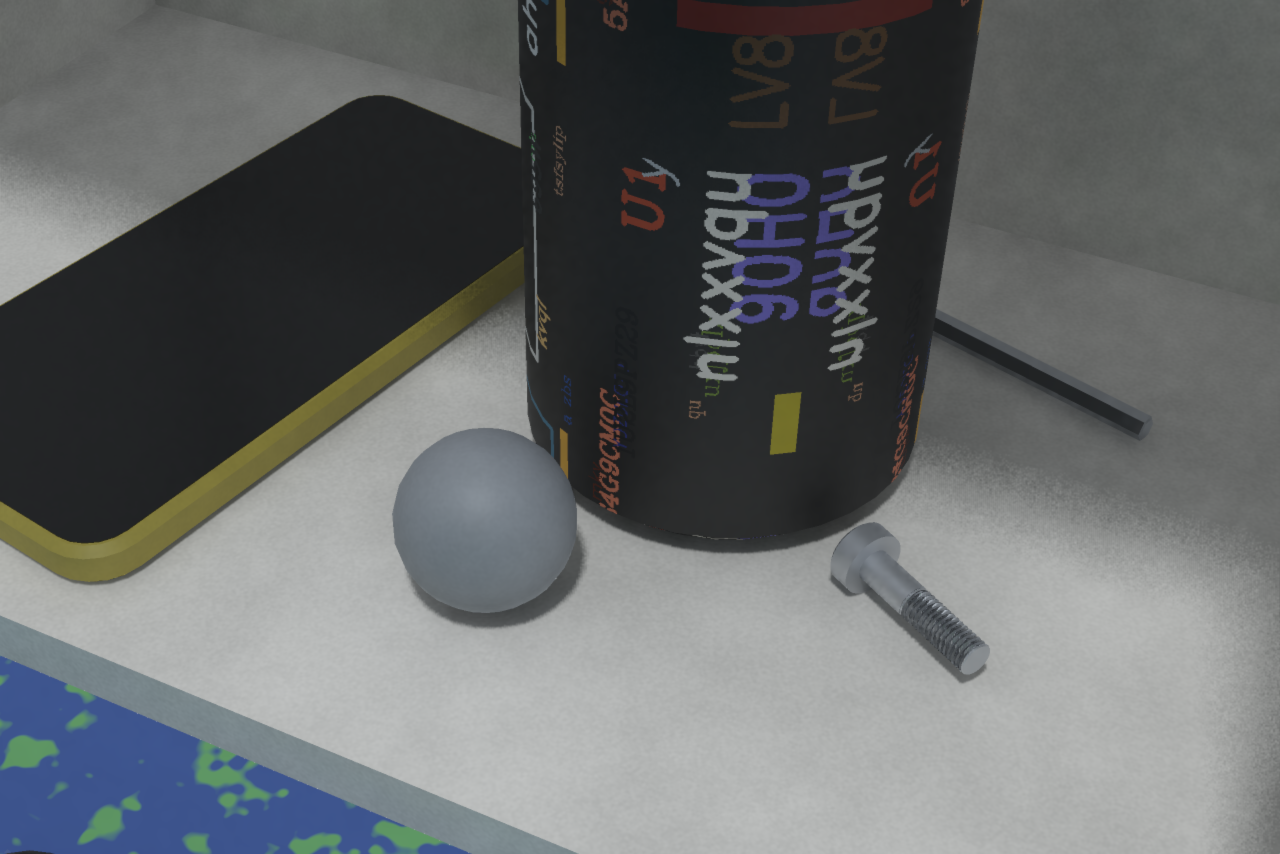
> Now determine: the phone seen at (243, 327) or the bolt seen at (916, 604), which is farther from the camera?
phone
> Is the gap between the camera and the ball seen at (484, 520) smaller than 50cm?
Yes.
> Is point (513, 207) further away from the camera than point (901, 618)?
Yes.
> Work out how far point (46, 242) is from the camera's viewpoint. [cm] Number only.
37.2
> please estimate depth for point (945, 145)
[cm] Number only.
27.1
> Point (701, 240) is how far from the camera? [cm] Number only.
26.4
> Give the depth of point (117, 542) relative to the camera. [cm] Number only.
29.4
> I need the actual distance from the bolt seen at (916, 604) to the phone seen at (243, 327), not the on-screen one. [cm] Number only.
13.5
